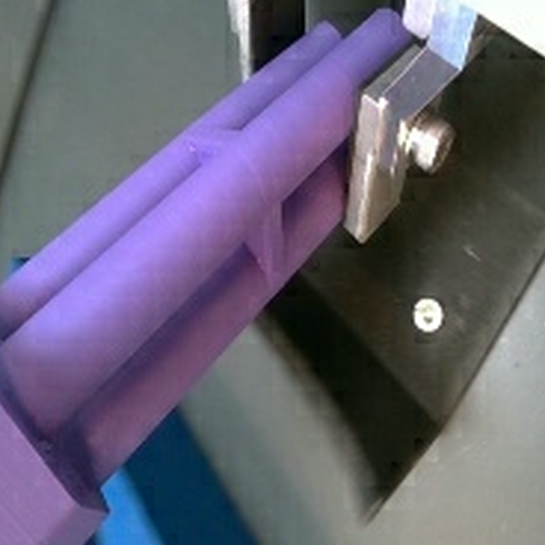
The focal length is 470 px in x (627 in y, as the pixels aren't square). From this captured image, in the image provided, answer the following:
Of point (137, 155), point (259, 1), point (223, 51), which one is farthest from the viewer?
point (137, 155)

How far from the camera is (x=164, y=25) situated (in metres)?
0.271

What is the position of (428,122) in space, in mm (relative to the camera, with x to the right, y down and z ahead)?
(37, -27, 108)

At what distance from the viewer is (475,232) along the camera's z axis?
17.1cm

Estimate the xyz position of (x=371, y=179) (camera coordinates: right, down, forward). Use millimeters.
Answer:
(26, -18, 118)

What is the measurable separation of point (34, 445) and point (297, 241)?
0.071 meters

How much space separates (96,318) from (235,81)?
174 millimetres

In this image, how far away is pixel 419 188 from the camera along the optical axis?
0.183 meters

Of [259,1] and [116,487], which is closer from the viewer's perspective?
[259,1]

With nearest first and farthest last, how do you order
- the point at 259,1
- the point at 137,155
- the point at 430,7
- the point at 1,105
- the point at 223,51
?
the point at 430,7 → the point at 259,1 → the point at 223,51 → the point at 137,155 → the point at 1,105

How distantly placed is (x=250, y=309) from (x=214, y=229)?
0.086 feet

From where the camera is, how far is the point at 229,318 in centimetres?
11.7

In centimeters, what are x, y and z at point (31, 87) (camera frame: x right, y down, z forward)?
(-18.0, -10.4, 34.7)

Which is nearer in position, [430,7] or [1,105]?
[430,7]

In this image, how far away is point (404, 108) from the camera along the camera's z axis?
0.106 m

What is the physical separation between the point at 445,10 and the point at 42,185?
312mm

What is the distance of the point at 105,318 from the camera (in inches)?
3.56

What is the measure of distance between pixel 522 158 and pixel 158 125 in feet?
0.642

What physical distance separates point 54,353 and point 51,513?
0.021m

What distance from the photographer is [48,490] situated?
0.083 meters

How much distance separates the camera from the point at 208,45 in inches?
9.95

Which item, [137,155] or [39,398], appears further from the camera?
[137,155]

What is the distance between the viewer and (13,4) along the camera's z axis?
0.321 metres
